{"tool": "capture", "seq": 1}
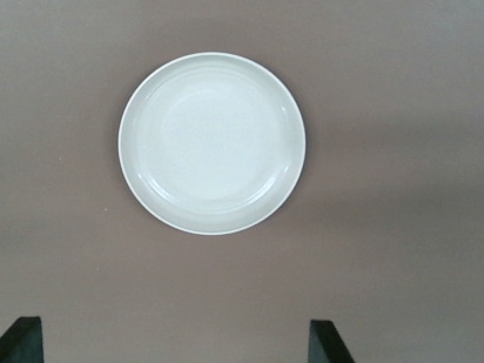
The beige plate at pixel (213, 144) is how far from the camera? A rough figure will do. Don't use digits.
Twenty inches.
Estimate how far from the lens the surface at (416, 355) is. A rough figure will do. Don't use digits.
Twenty-three inches.
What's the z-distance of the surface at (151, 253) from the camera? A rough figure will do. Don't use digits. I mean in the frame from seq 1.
Twenty-one inches.
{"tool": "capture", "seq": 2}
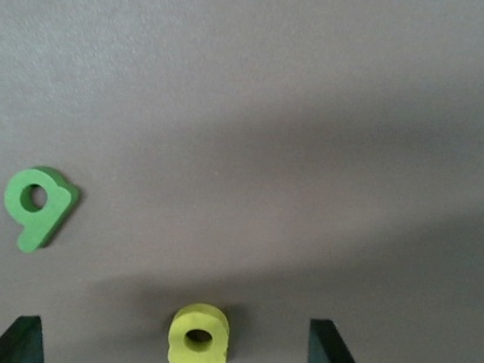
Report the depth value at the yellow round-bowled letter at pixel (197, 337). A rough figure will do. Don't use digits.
Eight inches.
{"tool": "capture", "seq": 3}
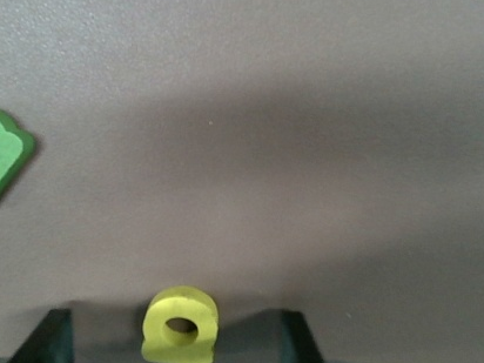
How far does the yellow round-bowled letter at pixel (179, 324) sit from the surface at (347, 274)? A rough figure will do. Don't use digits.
Two inches.
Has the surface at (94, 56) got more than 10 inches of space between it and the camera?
No.
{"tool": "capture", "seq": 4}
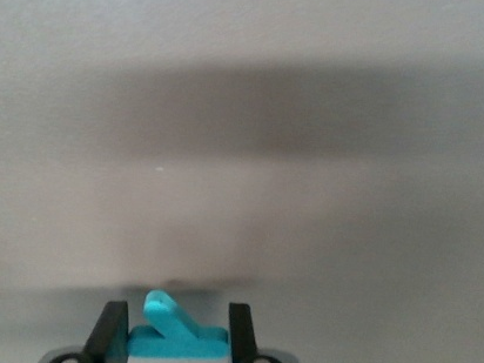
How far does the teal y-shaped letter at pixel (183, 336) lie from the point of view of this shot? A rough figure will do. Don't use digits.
Six inches.
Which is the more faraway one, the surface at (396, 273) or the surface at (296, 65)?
The surface at (396, 273).
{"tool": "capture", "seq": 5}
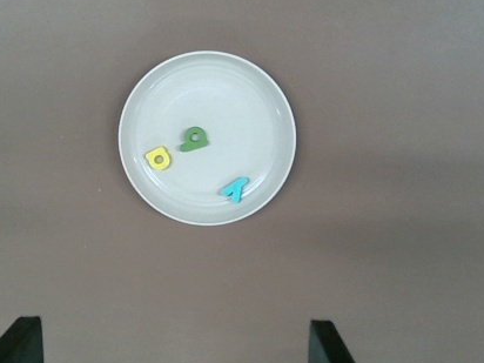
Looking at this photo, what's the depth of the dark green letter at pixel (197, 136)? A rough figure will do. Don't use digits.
Twenty-one inches.
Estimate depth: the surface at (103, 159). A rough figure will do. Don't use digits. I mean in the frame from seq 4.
Six inches.
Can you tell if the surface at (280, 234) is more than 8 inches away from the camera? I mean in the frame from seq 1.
Yes.
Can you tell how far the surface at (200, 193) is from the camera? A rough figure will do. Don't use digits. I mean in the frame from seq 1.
Twenty inches.
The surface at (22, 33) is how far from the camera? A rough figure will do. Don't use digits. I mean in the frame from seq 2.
Seven inches.
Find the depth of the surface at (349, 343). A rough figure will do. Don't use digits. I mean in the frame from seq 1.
Twenty-three inches.
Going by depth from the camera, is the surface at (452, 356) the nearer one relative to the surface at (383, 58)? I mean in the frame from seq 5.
No.
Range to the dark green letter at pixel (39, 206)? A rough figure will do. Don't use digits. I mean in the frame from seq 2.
Seven inches.
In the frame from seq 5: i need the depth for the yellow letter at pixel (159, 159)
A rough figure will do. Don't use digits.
Twenty-one inches.
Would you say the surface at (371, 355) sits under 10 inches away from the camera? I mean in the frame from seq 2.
Yes.
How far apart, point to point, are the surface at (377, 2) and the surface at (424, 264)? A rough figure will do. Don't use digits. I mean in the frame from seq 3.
Three inches.
